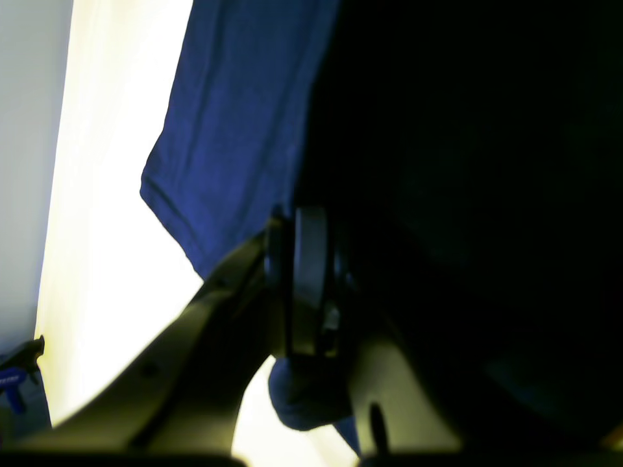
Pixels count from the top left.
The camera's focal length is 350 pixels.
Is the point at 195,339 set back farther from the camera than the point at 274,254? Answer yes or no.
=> no
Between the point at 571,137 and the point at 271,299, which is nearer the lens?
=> the point at 271,299
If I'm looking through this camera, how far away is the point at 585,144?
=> 0.109 metres
